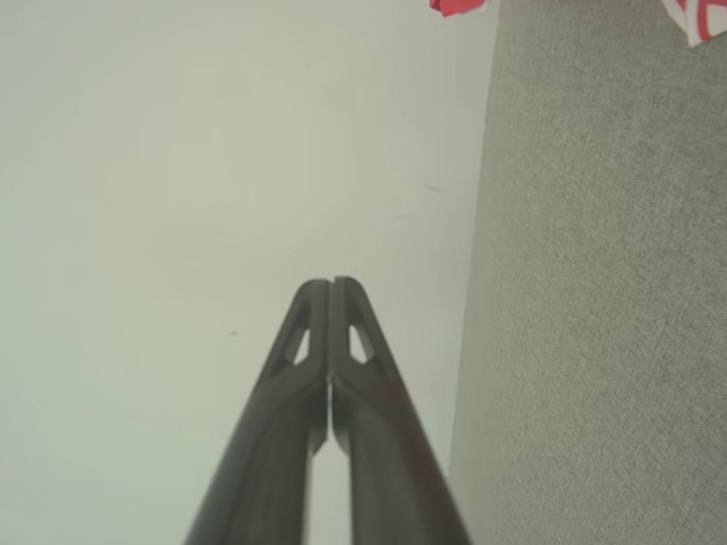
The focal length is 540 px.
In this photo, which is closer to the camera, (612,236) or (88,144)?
(612,236)

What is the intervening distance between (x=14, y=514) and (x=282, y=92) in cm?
65.3

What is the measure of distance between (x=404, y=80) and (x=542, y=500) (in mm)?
400

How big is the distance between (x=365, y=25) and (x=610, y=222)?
1.208ft

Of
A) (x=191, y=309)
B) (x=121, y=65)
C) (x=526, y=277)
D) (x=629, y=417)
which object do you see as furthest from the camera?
(x=191, y=309)

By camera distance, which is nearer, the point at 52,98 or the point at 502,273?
the point at 502,273

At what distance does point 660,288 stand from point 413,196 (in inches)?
15.78

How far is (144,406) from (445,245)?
0.430 metres

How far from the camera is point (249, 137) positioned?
1.824ft

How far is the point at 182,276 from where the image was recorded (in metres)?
0.615

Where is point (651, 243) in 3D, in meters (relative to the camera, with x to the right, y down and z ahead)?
(0.111, -0.011, 0.207)

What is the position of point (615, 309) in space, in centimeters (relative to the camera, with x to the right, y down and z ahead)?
(10.9, 1.6, 23.2)

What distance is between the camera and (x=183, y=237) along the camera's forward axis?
1.958ft

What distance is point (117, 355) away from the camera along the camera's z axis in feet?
2.125

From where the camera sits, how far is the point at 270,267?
2.019ft

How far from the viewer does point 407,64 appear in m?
0.531

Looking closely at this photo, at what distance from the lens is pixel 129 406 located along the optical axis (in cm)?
67.7

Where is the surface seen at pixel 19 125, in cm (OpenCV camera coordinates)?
(-34.8, -15.0, 53.5)

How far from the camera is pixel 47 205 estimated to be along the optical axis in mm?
571

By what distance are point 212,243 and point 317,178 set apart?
0.462ft

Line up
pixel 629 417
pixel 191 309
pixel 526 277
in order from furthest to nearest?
pixel 191 309
pixel 526 277
pixel 629 417

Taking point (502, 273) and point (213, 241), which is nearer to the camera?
point (502, 273)

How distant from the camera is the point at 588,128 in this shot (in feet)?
0.839
